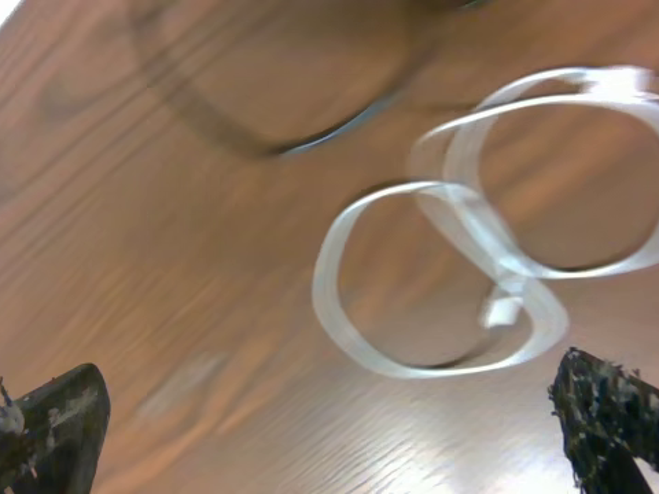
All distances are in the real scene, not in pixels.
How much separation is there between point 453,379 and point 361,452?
0.254ft

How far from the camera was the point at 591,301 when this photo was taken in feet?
0.82

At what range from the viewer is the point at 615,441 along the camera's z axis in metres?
0.08

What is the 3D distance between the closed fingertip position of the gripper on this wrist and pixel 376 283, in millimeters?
187

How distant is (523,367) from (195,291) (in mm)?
216

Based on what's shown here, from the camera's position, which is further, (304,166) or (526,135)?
(304,166)

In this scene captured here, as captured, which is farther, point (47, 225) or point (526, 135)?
point (47, 225)

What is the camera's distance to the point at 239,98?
29.4cm

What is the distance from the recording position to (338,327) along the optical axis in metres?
0.29

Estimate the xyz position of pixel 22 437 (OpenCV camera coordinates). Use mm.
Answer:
(-48, 30, 68)

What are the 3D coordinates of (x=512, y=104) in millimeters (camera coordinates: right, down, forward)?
(104, -81, 254)

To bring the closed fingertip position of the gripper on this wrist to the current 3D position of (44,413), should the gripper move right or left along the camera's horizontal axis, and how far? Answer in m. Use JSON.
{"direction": "left", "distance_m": 0.046}

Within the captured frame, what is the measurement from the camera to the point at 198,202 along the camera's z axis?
0.31m

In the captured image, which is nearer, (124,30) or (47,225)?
(124,30)

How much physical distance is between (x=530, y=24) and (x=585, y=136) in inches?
2.75

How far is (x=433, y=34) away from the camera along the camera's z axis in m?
0.26

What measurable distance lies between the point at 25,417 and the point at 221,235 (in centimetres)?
23.6

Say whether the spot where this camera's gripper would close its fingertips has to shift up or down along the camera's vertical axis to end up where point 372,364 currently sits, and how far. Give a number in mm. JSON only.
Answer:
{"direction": "down", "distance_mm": 40}

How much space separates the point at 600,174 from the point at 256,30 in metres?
0.23

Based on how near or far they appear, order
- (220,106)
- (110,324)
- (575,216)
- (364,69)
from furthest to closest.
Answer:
(110,324) → (220,106) → (364,69) → (575,216)

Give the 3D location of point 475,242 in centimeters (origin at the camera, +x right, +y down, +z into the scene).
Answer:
(8.6, -0.3, 26.3)

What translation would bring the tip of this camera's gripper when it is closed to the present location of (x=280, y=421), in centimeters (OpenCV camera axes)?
(-3.1, 8.4, 20.6)

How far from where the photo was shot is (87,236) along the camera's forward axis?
1.084 ft

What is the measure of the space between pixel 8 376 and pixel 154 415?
0.14 metres

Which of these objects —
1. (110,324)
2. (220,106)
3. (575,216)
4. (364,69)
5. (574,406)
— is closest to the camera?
(574,406)

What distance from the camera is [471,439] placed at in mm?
271

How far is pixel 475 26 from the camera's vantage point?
0.840ft
